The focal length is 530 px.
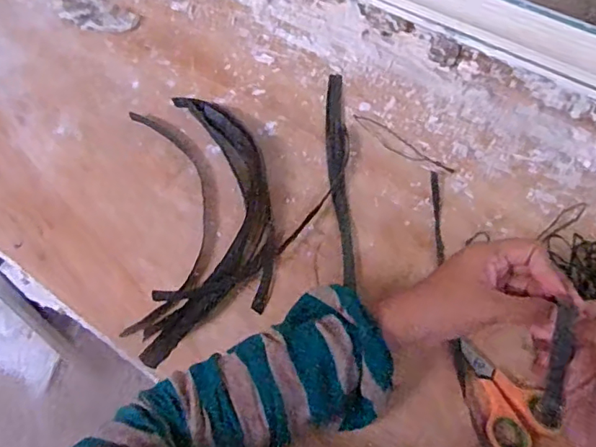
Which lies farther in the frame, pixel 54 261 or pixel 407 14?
pixel 407 14

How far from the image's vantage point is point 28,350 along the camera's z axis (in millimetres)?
1255

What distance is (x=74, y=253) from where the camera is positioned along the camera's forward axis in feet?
1.67

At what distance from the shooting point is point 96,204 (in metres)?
0.54

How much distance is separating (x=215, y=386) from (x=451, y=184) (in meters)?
0.32

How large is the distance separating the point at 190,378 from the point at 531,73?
0.48 m

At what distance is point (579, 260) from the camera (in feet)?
1.69

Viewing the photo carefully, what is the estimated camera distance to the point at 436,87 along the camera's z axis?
2.077ft

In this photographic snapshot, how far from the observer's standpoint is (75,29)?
0.67 metres

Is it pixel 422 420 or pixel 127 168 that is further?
pixel 127 168

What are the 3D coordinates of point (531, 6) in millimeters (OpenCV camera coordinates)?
(277, -258, 657)

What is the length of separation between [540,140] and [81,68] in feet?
1.75

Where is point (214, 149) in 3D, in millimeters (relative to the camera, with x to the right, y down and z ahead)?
(-91, -80, 576)

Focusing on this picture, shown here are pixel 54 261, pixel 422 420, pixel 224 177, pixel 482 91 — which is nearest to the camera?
pixel 422 420

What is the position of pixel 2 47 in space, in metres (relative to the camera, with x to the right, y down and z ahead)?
(-0.366, -0.218, 0.639)

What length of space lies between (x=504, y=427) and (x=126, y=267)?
0.36 meters

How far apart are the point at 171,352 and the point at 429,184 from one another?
307 mm

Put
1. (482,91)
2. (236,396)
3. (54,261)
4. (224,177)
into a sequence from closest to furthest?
(236,396) < (54,261) < (224,177) < (482,91)

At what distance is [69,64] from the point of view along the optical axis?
2.063 ft

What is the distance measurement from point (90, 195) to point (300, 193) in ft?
0.71

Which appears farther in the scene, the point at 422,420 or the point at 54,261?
the point at 54,261

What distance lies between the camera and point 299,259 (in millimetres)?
517

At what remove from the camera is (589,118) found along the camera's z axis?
598 millimetres
